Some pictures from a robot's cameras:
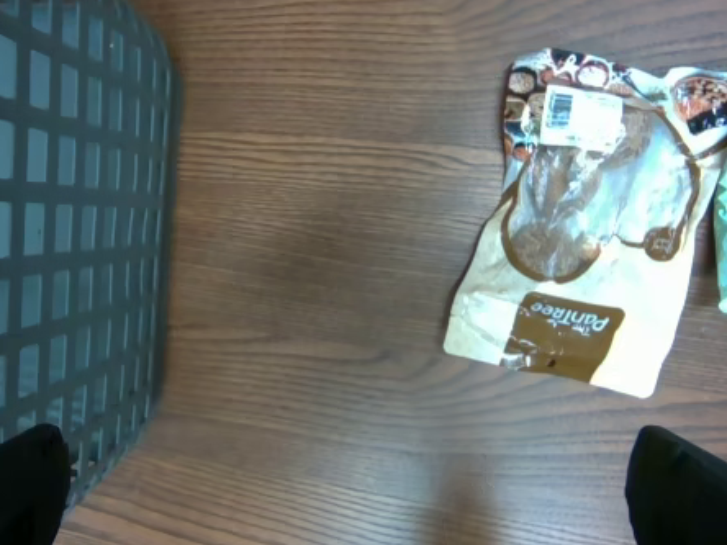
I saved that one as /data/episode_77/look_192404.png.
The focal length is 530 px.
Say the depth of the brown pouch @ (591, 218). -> about 37.1 centimeters
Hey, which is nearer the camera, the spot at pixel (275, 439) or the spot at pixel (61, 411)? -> the spot at pixel (61, 411)
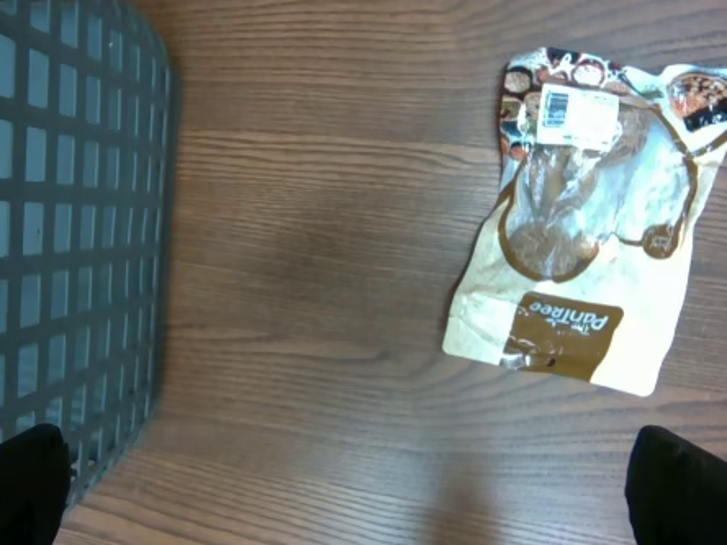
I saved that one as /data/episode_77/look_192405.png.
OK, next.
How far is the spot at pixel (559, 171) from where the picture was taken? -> about 39.2 centimeters
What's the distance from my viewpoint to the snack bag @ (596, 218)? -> about 37.4 centimeters
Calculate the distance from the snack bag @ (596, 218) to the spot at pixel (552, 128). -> about 7.0 centimeters
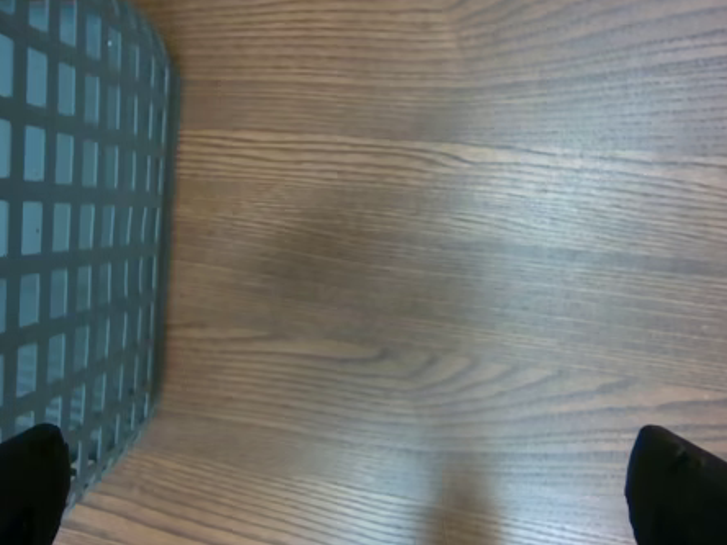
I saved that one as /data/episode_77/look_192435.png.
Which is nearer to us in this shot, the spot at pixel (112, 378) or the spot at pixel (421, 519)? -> the spot at pixel (112, 378)
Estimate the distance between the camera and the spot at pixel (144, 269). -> about 40.8 centimeters
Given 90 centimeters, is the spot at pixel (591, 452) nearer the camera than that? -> yes
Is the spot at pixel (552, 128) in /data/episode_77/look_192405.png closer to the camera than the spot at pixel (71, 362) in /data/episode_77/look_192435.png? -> no
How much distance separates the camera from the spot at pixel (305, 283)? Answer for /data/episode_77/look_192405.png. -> about 43.6 centimeters
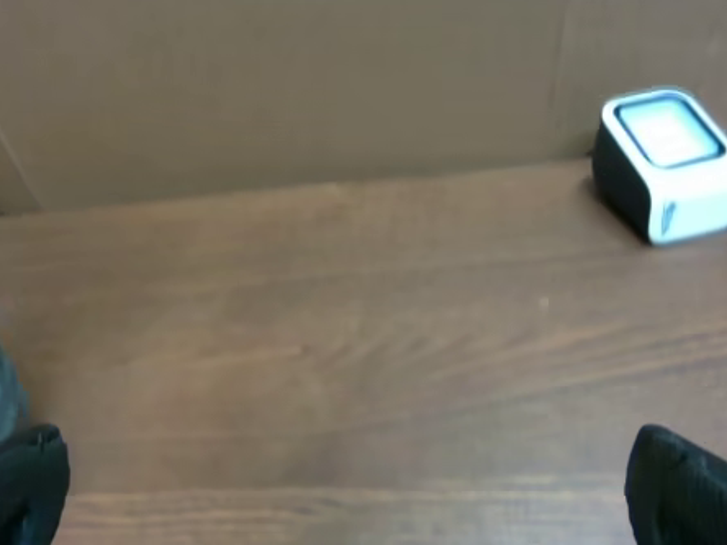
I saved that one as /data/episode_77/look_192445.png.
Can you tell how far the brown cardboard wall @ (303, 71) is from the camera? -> about 55.9 centimeters
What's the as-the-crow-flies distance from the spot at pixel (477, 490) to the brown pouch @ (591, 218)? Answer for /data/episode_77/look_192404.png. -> about 22.6 centimeters
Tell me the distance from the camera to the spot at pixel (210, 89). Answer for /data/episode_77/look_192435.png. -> about 43.5 centimeters
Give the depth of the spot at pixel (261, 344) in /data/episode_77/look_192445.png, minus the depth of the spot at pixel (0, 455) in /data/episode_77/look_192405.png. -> 36.7 centimeters
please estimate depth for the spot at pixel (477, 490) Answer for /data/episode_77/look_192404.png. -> about 42.4 centimeters
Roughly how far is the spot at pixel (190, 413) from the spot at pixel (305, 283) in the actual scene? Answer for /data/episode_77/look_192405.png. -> about 15.9 centimeters
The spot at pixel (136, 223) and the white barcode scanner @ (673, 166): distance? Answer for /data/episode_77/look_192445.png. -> about 54.6 centimeters
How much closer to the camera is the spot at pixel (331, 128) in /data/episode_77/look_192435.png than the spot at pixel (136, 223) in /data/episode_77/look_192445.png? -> 18.4 centimeters
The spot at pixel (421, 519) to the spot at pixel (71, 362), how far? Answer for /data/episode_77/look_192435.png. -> about 29.3 centimeters
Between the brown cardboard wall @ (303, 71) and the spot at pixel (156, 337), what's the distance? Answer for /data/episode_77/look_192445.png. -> about 31.2 centimeters
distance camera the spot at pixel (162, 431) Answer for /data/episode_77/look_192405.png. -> about 47.2 centimeters
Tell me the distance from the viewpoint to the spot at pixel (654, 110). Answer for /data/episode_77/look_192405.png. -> about 36.4 centimeters
